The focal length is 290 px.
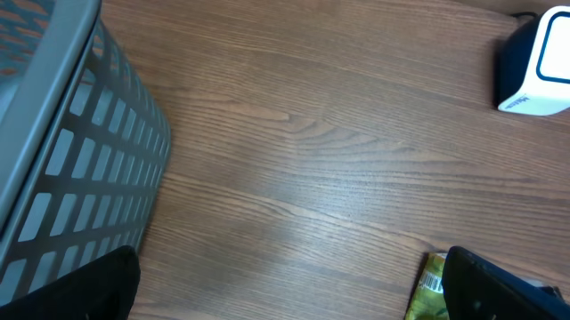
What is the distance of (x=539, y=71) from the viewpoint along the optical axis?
36.8cm

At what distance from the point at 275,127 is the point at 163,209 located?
0.187m

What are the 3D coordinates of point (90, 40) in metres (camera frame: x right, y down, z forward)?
(-0.103, -0.063, 0.150)

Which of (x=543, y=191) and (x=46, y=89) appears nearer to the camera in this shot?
(x=46, y=89)

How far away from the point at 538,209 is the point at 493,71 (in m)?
0.213

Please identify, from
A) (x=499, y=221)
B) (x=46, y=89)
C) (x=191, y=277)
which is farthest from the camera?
(x=499, y=221)

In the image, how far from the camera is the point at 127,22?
0.421 m

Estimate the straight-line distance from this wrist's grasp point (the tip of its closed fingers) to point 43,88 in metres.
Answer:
0.139

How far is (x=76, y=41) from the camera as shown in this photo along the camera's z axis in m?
0.140

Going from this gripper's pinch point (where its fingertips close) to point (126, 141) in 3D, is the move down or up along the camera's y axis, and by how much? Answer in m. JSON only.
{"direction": "up", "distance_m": 0.050}

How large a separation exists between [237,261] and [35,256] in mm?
236

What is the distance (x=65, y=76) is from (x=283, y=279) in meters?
0.325

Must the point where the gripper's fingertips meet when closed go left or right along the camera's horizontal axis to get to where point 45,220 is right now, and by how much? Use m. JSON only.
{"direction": "left", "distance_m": 0.144}

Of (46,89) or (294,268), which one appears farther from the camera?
(294,268)

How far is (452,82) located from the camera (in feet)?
1.419

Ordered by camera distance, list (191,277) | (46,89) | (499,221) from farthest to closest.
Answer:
(499,221)
(191,277)
(46,89)

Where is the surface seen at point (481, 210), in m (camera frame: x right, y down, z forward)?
(0.275, 0.070, 0.405)

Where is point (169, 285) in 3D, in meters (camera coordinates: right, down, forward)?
(-0.151, 0.161, 0.369)

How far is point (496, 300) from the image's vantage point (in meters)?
0.067

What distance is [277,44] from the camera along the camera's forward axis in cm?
42.7

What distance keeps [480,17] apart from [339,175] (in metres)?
0.343

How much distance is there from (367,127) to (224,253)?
0.860ft

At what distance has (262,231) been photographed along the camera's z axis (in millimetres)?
385

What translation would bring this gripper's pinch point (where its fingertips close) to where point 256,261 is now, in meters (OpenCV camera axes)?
(-0.038, 0.099, 0.284)

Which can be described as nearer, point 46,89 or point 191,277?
point 46,89

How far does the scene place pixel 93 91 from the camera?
18.6 centimetres

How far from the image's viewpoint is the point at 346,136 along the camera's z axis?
41.1cm
